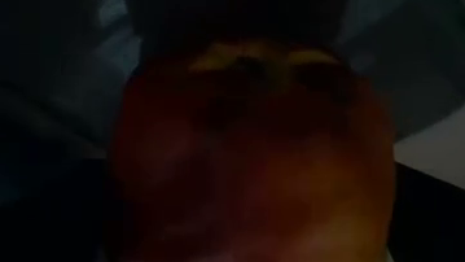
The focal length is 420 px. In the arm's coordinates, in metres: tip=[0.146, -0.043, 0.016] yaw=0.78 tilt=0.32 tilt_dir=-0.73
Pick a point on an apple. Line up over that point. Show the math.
Apple: at (251, 191)
Where the gripper would land: (237, 97)
Gap right in the picture: about -0.003 m
Gap up in the picture: about 0.025 m, ignoring height (the point only appears below the landing spot because of the viewpoint)
Picture right, in the arm's axes = (cos(yaw), sin(yaw)) = (cos(0.78), sin(0.78)) = (0.711, 0.703)
Picture up, in the arm's axes = (-sin(yaw), cos(yaw)) = (-0.703, 0.711)
Move = gap right * picture right + gap up * picture up = -0.003 * (0.711, 0.703) + 0.025 * (-0.703, 0.711) = (-0.020, 0.016) m
New position = tip + move = (0.146, -0.043) + (-0.020, 0.016) = (0.126, -0.027) m
Distance to move = sqrt((-0.020)^2 + 0.016^2) = 0.026 m
Lined up before the move (within 0.02 m)? 0.026 >= 0.02, so no
